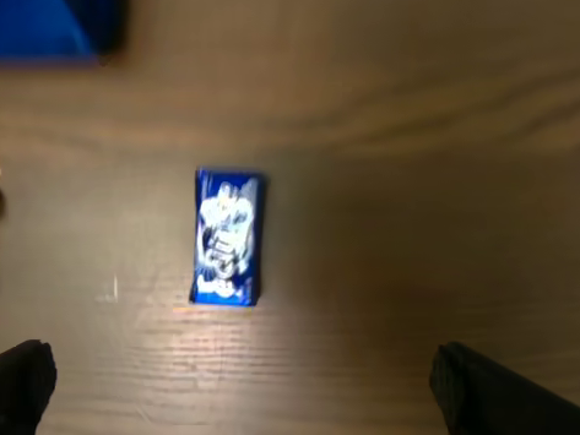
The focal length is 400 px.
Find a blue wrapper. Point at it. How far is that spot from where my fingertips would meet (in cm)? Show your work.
Where the fingertips would meet: at (250, 341), depth ≈ 9.9 cm
Blue wrapper: at (225, 237), depth ≈ 22.3 cm
Ahead = object depth − fingertip depth = 22.3 − 9.9 = 12.4 cm
Right of the fingertips ≈ -1.4 cm
Down from the fingertips ≈ -2.0 cm
Distance = √(ahead² + right² + down²) = √(12.4² + (-1.4)² + (-2.0)²) = 12.6 cm
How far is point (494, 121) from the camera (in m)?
0.243
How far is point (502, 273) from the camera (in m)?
0.240
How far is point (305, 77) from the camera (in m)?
0.248
